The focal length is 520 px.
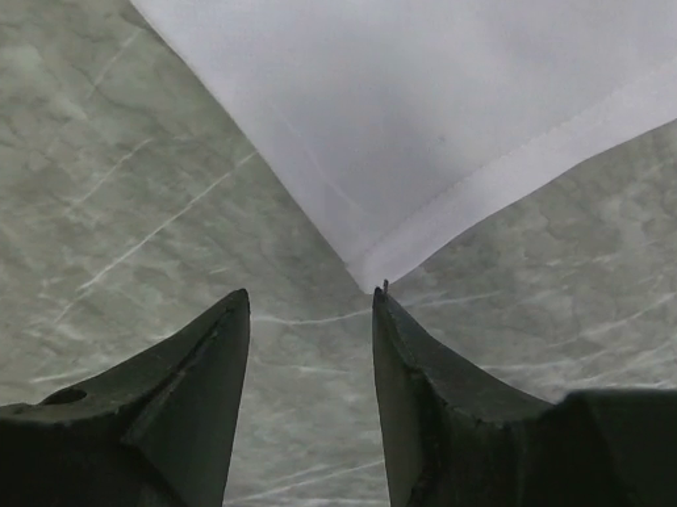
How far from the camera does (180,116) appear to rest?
0.446 ft

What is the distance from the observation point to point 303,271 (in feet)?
0.591

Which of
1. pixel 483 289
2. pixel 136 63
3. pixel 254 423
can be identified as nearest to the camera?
pixel 136 63

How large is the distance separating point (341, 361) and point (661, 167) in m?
0.137

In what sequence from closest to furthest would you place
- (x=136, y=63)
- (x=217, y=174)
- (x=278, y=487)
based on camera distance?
(x=136, y=63) < (x=217, y=174) < (x=278, y=487)

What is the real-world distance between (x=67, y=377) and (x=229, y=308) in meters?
0.115

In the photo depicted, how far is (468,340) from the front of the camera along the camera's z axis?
8.64 inches

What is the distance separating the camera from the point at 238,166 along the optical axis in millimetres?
149

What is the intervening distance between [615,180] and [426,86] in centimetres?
7.8

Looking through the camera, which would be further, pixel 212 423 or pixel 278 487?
pixel 278 487

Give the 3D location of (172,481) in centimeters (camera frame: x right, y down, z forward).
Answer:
(-2.6, 3.5, 8.0)

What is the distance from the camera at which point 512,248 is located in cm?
18.6

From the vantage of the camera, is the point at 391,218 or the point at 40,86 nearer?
the point at 40,86

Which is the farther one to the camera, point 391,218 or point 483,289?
point 483,289

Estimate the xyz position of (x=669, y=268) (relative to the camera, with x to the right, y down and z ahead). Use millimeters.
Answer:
(131, 6, 206)

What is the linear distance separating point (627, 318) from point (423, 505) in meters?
0.187

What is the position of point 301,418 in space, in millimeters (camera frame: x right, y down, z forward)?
(-17, 77, 243)

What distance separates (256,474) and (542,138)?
0.219 meters

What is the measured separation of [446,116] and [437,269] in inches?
2.42

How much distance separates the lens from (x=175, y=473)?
0.265 feet

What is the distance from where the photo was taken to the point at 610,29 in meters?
0.136

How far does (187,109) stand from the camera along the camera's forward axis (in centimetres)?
13.5

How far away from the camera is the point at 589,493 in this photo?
3.3cm
